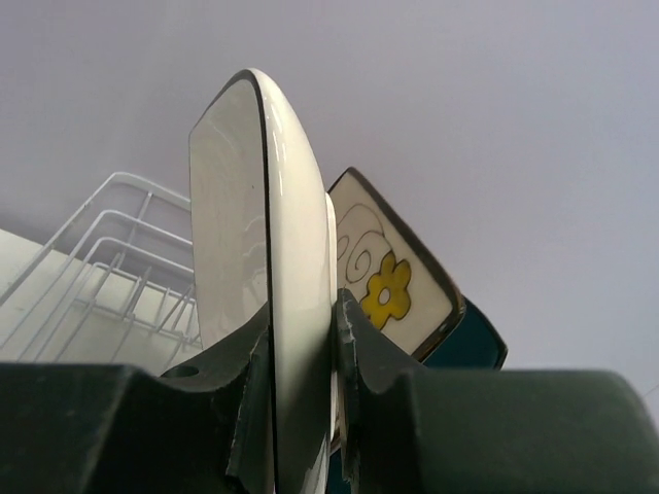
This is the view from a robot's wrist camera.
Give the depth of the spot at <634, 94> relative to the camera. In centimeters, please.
38.7 cm

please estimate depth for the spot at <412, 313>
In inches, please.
7.9 in

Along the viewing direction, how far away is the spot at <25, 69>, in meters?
0.313 m

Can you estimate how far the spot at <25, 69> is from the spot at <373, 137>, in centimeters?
29.0 cm

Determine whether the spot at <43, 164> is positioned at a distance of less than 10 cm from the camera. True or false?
false

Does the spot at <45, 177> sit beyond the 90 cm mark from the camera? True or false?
false

